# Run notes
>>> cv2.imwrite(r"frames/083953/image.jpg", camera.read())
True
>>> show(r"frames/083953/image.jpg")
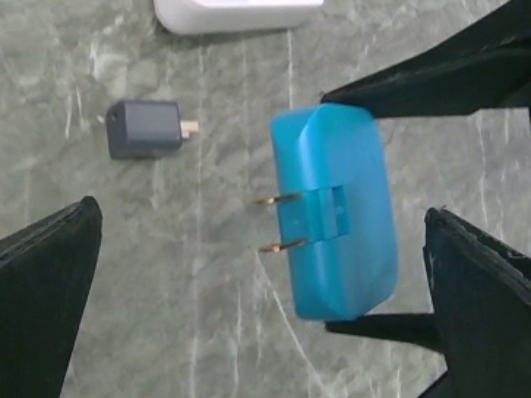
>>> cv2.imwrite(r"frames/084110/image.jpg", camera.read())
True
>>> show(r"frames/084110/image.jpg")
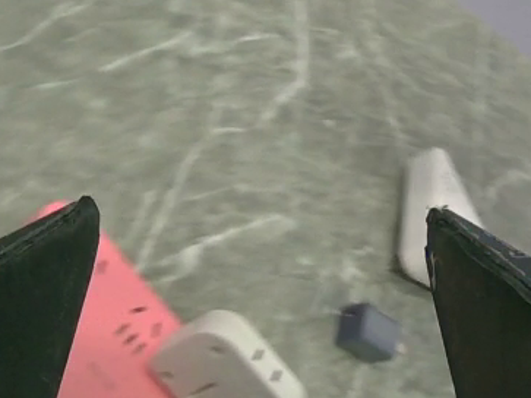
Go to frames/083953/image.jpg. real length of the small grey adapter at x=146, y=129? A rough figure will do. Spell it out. Five centimetres
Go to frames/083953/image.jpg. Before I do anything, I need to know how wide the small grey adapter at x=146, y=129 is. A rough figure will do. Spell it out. Three centimetres
